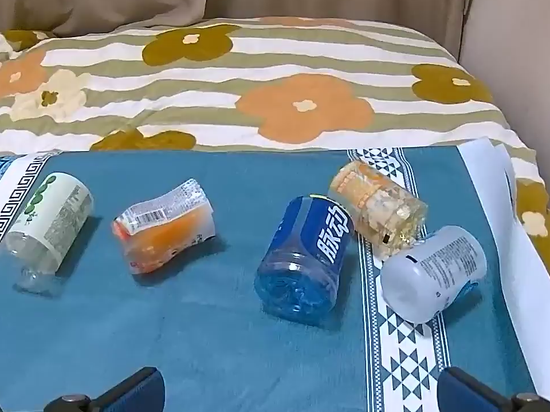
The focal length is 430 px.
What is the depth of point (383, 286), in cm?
35.6
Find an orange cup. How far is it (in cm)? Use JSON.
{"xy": [164, 230], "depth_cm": 34.9}
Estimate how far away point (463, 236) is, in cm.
33.9
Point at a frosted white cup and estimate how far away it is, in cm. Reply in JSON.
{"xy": [433, 272], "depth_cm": 31.6}
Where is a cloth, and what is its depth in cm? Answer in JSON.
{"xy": [204, 330], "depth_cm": 34.7}
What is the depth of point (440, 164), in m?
0.492
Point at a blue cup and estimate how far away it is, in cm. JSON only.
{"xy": [306, 258], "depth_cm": 31.6}
